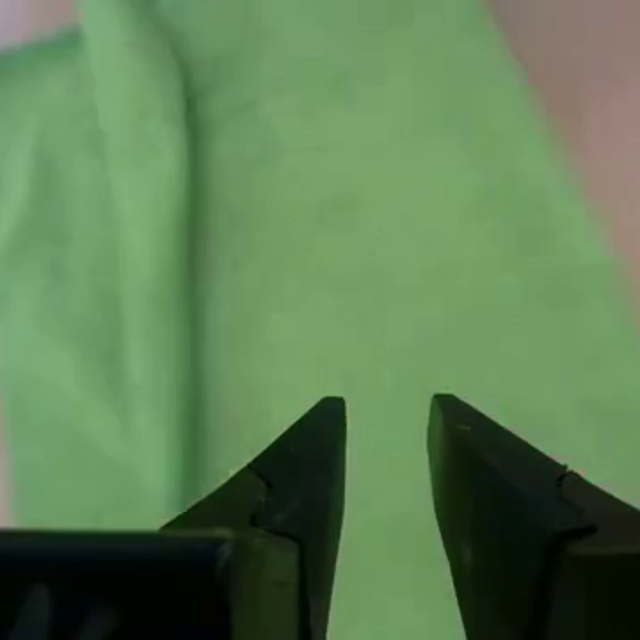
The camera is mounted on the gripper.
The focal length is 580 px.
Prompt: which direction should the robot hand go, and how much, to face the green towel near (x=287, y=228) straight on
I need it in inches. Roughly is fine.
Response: 1 inch to the left, then 1 inch up.

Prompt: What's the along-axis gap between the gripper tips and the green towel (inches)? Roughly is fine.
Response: Approximately 4 inches.

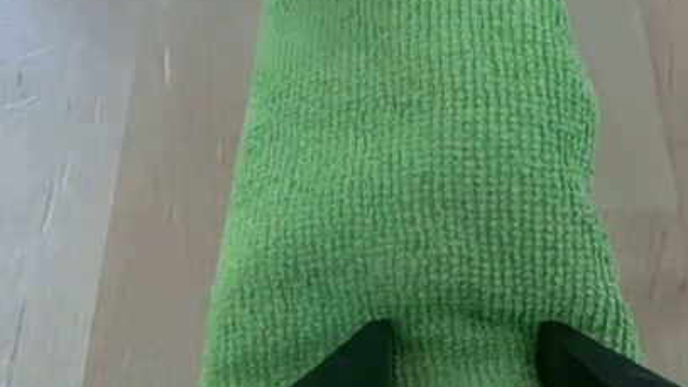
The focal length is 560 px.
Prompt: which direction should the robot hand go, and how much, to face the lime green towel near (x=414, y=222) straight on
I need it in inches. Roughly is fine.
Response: 0 inches to the left, then 1 inch up.

